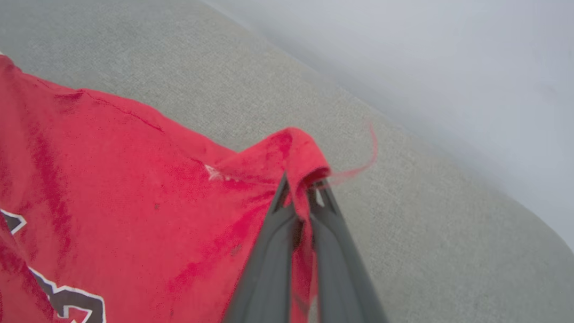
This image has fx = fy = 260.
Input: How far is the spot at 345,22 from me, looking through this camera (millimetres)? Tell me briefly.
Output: Depth: 439 millimeters.
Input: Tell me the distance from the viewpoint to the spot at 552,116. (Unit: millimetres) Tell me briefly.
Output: It's roughly 343 millimeters from the lens.
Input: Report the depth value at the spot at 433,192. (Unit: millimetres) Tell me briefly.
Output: Approximately 310 millimeters.
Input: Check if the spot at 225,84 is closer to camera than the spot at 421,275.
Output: no
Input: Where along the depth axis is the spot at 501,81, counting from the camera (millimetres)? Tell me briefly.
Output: That's 355 millimeters.
